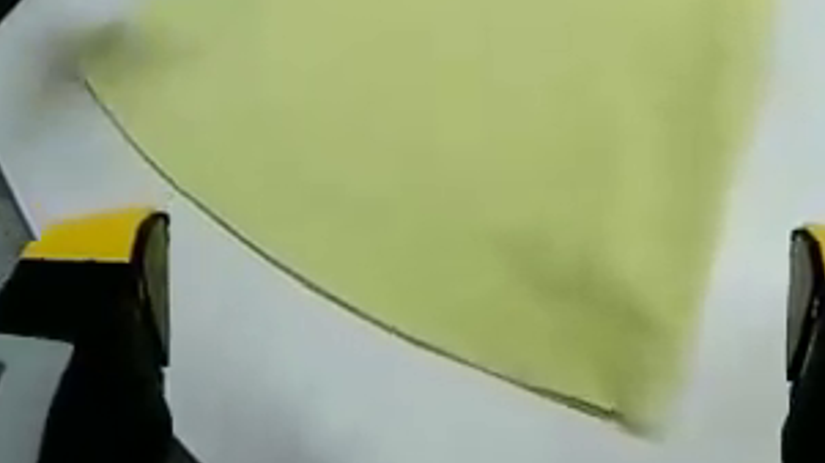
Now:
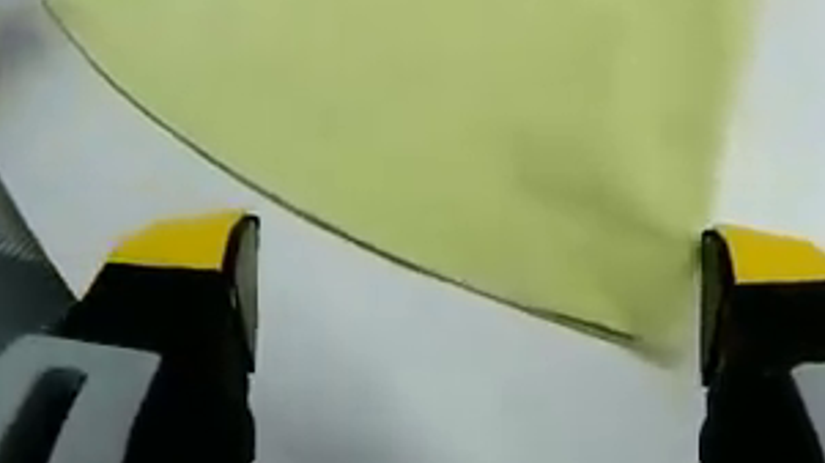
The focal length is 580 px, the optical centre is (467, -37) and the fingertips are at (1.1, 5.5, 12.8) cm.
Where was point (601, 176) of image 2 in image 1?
[598, 268]
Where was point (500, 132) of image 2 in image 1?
[505, 226]
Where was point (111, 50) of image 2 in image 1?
[143, 124]
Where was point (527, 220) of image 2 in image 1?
[526, 306]
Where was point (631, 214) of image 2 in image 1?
[624, 302]
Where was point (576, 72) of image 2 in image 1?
[580, 171]
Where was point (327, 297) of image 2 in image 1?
[338, 368]
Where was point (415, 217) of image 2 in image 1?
[421, 299]
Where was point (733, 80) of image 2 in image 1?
[727, 177]
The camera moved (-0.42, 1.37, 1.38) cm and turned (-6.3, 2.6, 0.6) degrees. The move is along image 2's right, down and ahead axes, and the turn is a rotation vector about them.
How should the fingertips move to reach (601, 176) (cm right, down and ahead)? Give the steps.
In image 1: (598, 268)
Lens distortion: too large to triangulate
Estimated depth ≈ 13.7 cm
Right of the camera ≈ 3.4 cm
Down from the camera ≈ 5.4 cm
Offset = (right, down, depth) - fingertips = (3.4, 5.4, 13.7) - (1.1, 5.5, 12.8) = (2.3, -0.1, 0.9) cm
Between the fingers? maybe
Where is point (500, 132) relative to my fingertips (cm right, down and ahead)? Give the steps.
In image 1: (505, 226)
Lens distortion: too large to triangulate
Estimated depth ≈ 15.5 cm
Right of the camera ≈ 0.9 cm
Down from the camera ≈ 4.7 cm
Offset = (right, down, depth) - fingertips = (0.9, 4.7, 15.5) - (1.1, 5.5, 12.8) = (-0.2, -0.8, 2.7) cm
Between the fingers? no
